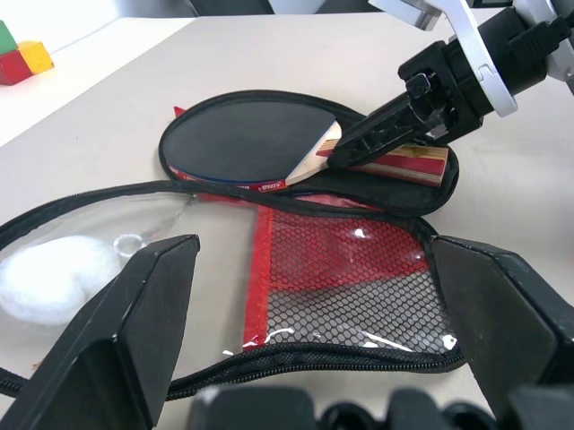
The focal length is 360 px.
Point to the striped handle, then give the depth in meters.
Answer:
(414, 165), 0.257 meters

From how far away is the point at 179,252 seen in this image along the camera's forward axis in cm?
9.1

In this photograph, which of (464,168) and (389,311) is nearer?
(389,311)

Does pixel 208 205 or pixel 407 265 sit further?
pixel 208 205

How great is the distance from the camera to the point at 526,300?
0.211 feet

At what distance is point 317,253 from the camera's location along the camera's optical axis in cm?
21.9

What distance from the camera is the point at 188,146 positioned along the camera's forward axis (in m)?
0.325

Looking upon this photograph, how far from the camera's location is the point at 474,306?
80 mm

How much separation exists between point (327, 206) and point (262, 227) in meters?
0.046

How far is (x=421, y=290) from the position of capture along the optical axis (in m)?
0.201

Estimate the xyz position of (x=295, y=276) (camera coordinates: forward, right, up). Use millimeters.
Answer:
(206, 4, -36)

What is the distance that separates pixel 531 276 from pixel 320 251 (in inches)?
6.05

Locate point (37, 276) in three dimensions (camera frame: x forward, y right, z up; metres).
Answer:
(0.187, -0.135, -0.034)

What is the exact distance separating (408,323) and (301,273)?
6.4 cm

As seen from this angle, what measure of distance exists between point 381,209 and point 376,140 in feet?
0.157

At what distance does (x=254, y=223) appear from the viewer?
0.258 m

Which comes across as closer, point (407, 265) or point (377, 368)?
point (377, 368)

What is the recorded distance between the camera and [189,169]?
29.0 centimetres

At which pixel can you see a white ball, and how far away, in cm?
(49, 269), 19.2 cm
